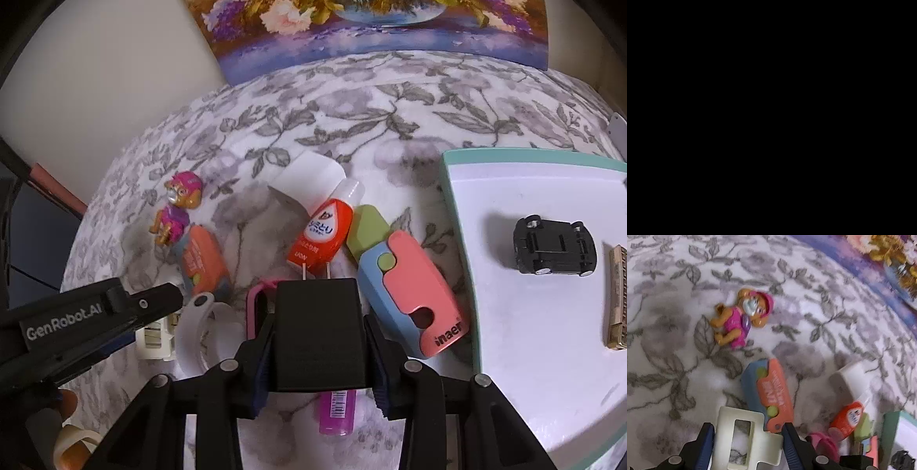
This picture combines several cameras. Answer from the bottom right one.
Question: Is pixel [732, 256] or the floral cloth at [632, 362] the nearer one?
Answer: The floral cloth at [632, 362] is in front.

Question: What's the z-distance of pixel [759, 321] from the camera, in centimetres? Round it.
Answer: Roughly 19 centimetres.

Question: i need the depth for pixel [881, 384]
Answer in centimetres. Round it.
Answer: It's about 24 centimetres away.

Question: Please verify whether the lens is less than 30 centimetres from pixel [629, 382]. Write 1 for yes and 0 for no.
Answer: 1

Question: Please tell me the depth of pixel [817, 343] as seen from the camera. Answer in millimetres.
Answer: Somewhere near 222 millimetres.

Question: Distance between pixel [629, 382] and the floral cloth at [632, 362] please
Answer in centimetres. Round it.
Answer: Straight line: 2 centimetres.

